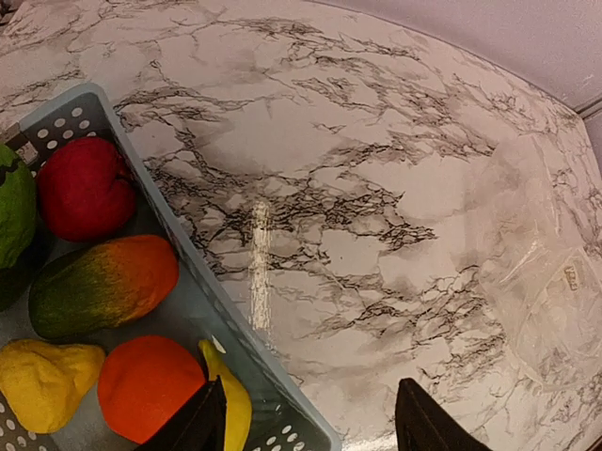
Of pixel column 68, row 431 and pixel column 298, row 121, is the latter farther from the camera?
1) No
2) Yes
2
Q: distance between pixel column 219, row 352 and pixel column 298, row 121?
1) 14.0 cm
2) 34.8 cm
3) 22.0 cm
3
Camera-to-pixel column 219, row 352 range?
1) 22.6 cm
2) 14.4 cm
1
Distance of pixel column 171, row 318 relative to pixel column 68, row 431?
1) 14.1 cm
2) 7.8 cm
1
